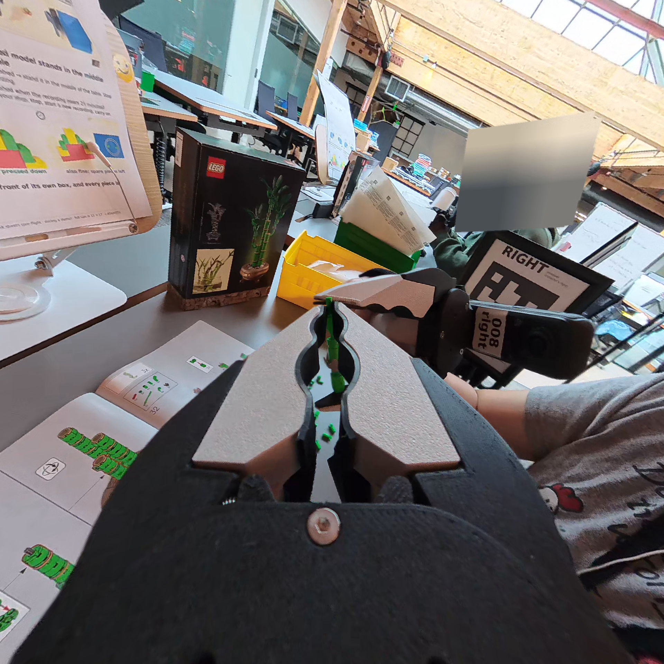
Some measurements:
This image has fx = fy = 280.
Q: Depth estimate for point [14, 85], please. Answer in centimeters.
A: Approx. 25 cm.
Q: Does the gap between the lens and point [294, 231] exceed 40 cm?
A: Yes.
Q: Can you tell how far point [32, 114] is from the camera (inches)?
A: Approx. 10 in.
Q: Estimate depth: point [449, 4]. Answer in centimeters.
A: Approx. 454 cm.
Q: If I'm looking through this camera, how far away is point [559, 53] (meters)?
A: Approx. 4.48 m.
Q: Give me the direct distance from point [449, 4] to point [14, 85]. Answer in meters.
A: Approx. 7.04 m.
